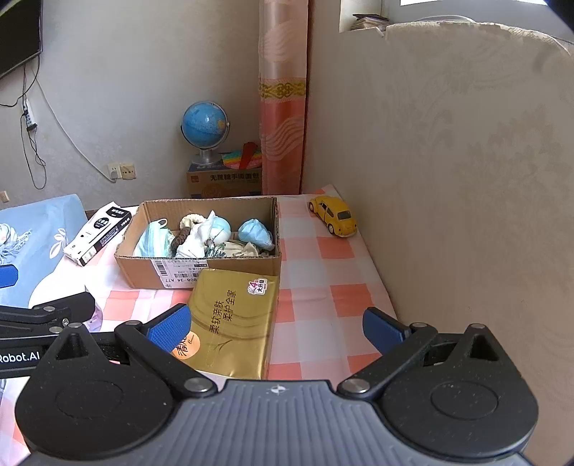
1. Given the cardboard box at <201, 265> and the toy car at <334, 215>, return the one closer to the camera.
The nearer one is the cardboard box.
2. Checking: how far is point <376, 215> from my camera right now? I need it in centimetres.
I'd estimate 40.7 centimetres.
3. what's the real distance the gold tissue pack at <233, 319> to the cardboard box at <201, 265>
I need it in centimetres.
approx 9.8 centimetres
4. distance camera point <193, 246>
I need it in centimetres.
It's roughly 34.2 centimetres from the lens.
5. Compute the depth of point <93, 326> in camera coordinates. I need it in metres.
Looks like 0.285 metres.
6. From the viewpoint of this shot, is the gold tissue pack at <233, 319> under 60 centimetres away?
yes
